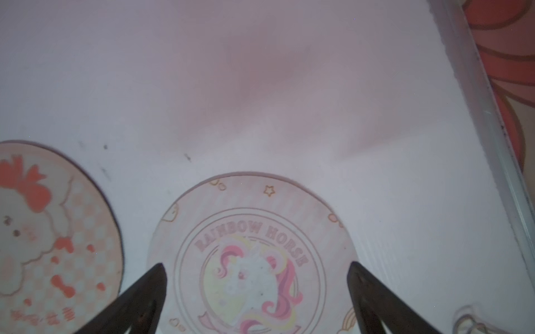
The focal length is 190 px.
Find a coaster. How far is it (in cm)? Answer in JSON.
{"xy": [253, 247], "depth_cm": 15.5}
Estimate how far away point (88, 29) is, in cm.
14.9
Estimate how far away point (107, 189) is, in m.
0.160
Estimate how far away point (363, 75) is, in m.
0.136
